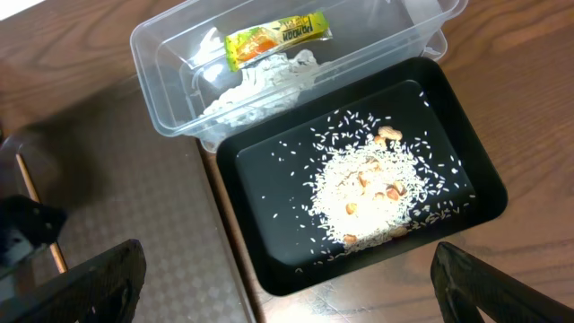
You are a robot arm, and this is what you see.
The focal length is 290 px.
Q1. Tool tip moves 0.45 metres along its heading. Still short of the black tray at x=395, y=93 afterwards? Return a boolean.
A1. False

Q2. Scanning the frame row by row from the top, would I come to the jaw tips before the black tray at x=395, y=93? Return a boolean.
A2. False

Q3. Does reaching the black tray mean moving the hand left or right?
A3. Right

